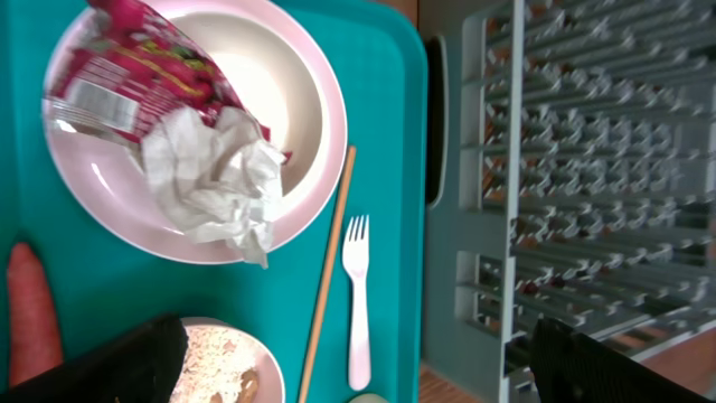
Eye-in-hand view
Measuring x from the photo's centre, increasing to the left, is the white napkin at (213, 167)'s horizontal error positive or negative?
positive
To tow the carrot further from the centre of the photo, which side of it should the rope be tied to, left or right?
left
